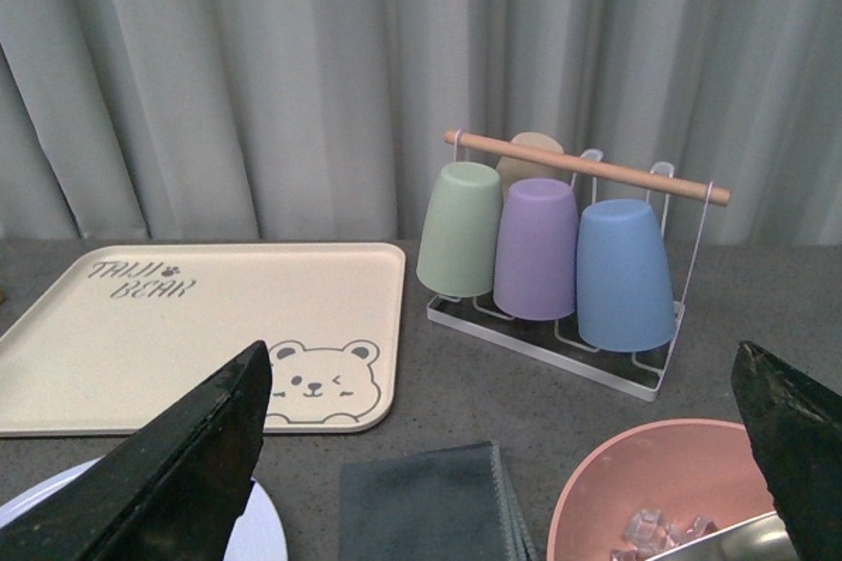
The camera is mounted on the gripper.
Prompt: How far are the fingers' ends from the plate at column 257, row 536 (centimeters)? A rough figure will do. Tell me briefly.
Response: Estimated at 33 cm.

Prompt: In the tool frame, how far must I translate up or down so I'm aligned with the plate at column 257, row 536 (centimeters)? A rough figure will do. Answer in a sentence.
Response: The TCP, moving up or down in the gripper frame to center on the plate at column 257, row 536, needs to go 27 cm down.

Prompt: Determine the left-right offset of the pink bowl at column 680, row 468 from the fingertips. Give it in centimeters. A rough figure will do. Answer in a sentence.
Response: It's 14 cm right.

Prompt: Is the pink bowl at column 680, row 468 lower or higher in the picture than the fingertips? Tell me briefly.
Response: The pink bowl at column 680, row 468 is lower in the picture.

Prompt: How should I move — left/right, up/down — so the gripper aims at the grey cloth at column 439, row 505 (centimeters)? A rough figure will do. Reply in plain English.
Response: 1 cm left and 28 cm down in the end effector's frame.

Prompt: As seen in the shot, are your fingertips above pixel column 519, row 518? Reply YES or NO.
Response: YES.

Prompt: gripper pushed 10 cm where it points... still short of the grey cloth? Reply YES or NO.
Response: YES

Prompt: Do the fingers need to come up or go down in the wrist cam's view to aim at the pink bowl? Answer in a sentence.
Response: Move the hand down.

